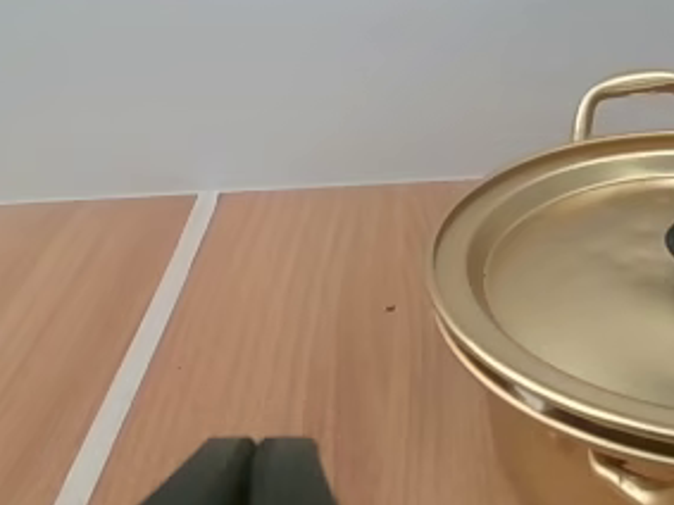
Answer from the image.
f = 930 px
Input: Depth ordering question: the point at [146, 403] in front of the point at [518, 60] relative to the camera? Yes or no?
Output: yes
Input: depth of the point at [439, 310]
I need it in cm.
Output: Depth: 26.7 cm.
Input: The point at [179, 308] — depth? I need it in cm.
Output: 41.6 cm from the camera.
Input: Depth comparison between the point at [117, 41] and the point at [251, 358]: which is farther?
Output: The point at [117, 41], I'd say.
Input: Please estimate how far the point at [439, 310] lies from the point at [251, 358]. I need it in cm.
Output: Straight line: 13.1 cm.
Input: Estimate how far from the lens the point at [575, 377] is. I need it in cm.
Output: Depth: 23.6 cm.
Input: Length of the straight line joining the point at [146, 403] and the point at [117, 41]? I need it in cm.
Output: That's roughly 20.4 cm.
